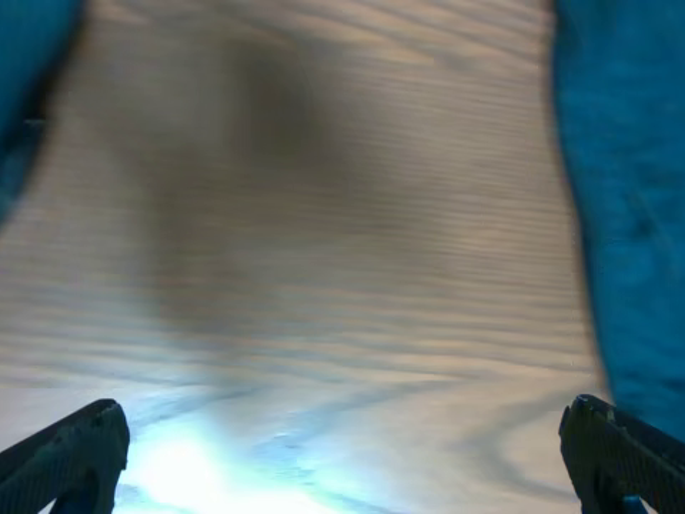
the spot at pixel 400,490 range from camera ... 10 in.
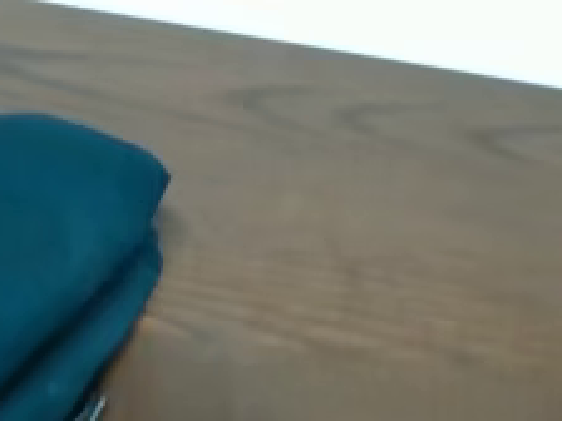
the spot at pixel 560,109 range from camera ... 29 in.
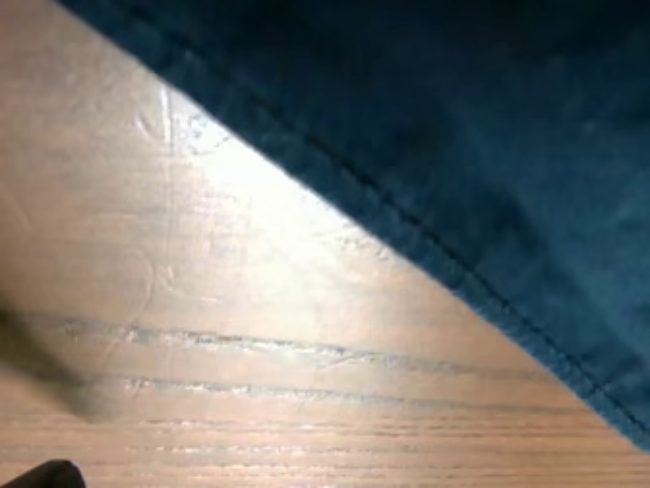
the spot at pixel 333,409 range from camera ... 4 in.
